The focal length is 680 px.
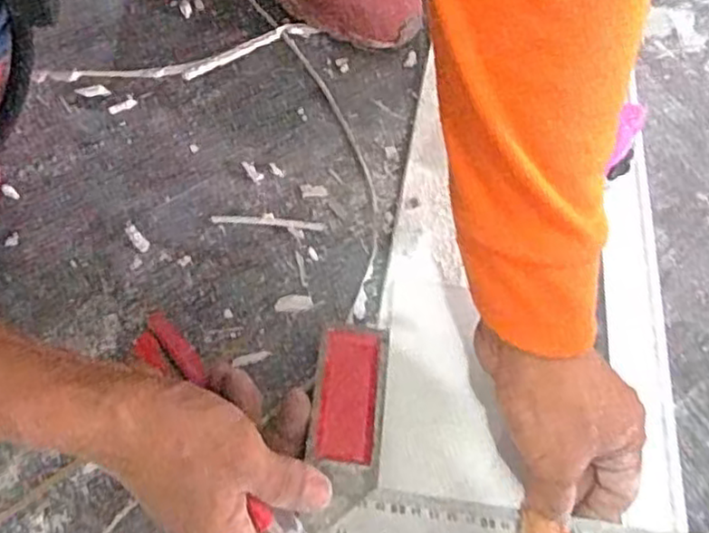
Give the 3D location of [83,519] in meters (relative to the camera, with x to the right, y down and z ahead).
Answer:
(-0.153, 0.138, 0.402)

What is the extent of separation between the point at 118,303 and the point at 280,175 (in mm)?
143

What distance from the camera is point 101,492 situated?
0.407 metres

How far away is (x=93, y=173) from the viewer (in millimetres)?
478

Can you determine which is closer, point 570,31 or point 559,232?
point 570,31

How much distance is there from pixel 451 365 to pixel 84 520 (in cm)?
22.9

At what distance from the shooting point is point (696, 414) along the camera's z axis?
469 millimetres

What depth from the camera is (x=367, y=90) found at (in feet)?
1.755

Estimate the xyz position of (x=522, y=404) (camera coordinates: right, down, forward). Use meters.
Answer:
(0.081, 0.065, 0.354)

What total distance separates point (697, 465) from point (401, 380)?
0.192m

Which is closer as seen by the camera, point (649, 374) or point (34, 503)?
point (34, 503)

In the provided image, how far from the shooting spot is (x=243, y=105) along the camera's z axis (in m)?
0.517

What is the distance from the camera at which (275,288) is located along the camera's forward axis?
464 millimetres

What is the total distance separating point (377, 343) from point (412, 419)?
0.156ft

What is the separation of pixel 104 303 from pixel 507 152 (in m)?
0.287

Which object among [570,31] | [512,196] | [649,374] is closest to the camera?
[570,31]

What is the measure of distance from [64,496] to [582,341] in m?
0.296

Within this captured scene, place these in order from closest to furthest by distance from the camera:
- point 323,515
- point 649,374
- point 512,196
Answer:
point 512,196
point 323,515
point 649,374

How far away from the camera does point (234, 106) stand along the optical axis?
1.692ft

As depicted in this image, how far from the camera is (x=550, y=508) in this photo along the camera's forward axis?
38.8cm

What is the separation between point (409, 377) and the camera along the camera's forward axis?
42.9cm

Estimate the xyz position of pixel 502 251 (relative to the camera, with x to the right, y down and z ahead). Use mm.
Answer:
(67, -9, 321)
